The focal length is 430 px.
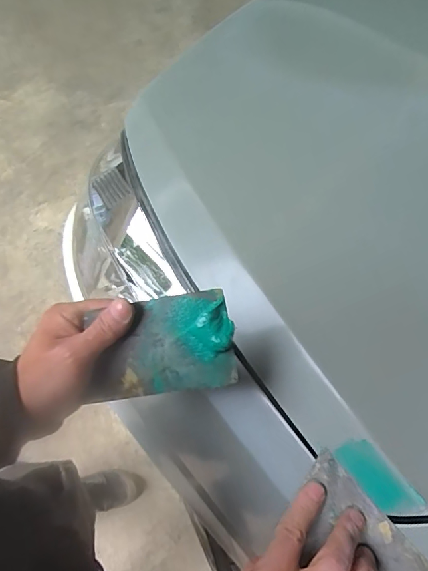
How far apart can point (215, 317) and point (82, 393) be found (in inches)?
4.72

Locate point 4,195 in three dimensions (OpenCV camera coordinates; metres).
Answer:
(-0.777, -0.334, 1.576)

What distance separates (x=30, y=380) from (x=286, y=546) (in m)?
0.214

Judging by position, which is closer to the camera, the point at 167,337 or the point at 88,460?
the point at 167,337

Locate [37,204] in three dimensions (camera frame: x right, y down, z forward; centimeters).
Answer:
(-66.3, -30.3, 159.8)

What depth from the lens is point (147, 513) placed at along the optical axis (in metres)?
1.188

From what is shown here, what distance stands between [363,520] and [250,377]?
0.448 ft

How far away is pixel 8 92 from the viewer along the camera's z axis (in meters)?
1.805

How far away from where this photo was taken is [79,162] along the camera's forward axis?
166.7cm

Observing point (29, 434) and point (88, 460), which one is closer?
point (29, 434)

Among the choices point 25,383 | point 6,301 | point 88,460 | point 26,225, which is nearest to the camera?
point 25,383

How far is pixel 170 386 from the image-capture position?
0.324 meters

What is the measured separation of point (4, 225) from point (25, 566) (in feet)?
4.459

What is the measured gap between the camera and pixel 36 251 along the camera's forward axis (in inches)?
59.06

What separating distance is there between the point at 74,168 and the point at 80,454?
104.2cm

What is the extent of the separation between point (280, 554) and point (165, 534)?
1037 millimetres

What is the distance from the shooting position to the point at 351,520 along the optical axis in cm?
30.1

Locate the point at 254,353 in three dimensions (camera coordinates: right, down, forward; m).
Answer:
(0.038, 0.063, 0.399)

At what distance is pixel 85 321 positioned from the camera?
0.328m

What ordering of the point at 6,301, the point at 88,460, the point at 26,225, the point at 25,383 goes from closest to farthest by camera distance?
the point at 25,383 → the point at 88,460 → the point at 6,301 → the point at 26,225

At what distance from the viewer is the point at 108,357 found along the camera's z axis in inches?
12.81

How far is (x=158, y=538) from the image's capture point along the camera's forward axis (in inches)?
46.23

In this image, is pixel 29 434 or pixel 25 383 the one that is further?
pixel 29 434
